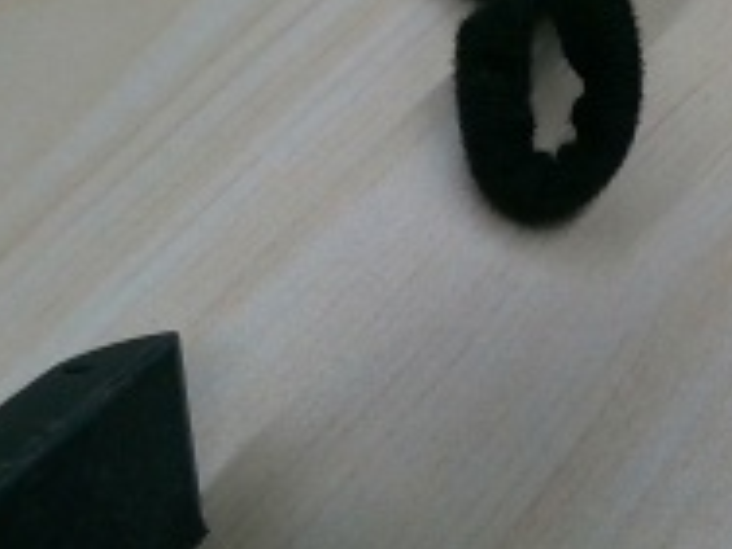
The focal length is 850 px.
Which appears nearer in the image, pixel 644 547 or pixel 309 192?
pixel 644 547

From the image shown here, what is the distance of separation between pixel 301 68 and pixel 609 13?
5.1 cm

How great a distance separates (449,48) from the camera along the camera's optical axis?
0.427 feet

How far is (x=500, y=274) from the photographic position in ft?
0.360

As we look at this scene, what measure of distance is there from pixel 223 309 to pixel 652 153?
0.062m

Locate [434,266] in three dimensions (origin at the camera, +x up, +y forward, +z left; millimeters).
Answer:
(1, 112, -9)

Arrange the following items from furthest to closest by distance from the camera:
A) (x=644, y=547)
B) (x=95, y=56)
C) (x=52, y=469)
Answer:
1. (x=95, y=56)
2. (x=644, y=547)
3. (x=52, y=469)

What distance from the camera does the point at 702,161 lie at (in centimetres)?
11.3

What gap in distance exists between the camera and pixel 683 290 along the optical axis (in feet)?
0.342

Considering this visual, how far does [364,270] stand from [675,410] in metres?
0.044

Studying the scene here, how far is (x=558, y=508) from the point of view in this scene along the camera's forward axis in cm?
9.4

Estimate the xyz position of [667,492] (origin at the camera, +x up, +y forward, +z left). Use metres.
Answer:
(-0.025, 0.092, -0.035)

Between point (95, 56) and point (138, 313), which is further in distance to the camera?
point (95, 56)

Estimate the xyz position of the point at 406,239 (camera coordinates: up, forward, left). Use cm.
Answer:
(0.5, 11.5, -0.6)

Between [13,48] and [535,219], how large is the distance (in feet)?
0.283

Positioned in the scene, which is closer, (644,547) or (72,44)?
(644,547)

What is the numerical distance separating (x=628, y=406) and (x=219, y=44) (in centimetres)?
8.4

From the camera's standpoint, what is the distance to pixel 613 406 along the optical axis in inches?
3.87

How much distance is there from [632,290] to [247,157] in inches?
2.26

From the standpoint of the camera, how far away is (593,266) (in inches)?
4.25

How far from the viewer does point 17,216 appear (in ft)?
0.414

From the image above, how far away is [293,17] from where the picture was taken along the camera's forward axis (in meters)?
0.138

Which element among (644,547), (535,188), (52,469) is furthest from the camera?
(535,188)
